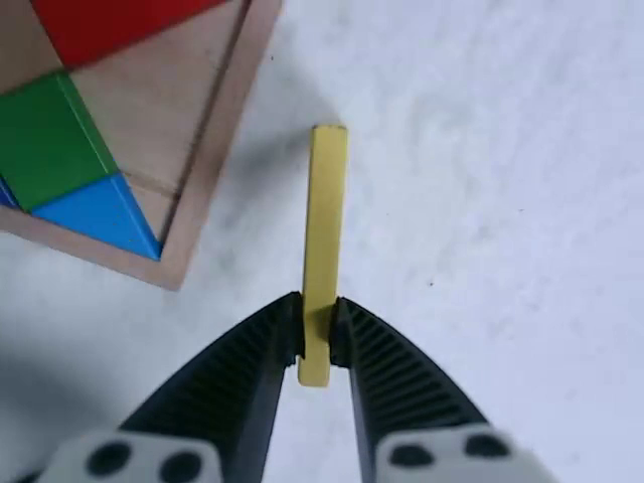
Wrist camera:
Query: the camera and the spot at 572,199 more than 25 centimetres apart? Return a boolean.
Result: false
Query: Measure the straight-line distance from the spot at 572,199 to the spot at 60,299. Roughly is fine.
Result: roughly 21 centimetres
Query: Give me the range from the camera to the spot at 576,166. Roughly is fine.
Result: roughly 18 centimetres
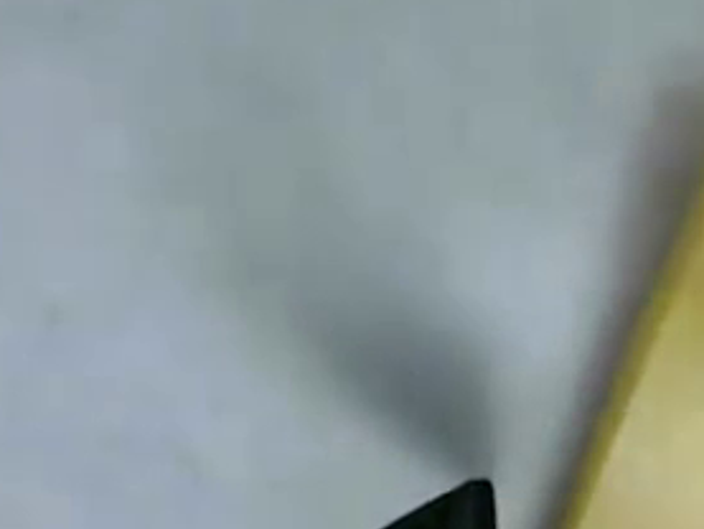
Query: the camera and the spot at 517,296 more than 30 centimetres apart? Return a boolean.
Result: false
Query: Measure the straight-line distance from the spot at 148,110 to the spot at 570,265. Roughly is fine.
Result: roughly 5 centimetres
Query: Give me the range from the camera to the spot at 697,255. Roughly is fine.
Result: roughly 11 centimetres
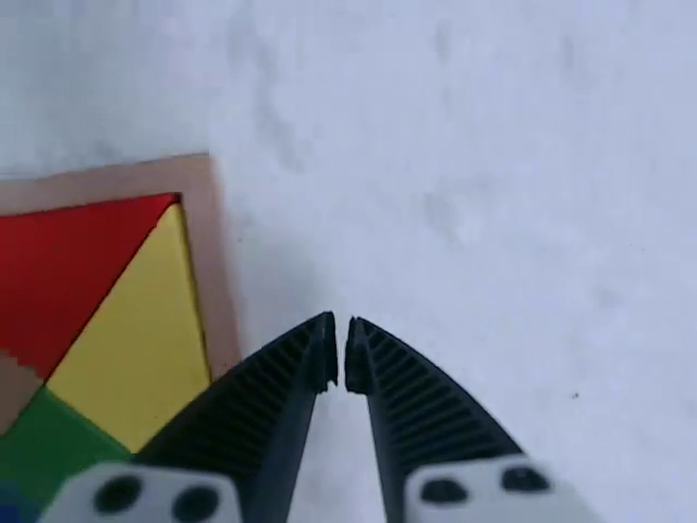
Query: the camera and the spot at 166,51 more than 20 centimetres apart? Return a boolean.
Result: false
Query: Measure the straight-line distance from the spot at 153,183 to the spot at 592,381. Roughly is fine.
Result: roughly 14 centimetres
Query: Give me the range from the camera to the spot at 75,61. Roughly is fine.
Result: roughly 14 centimetres
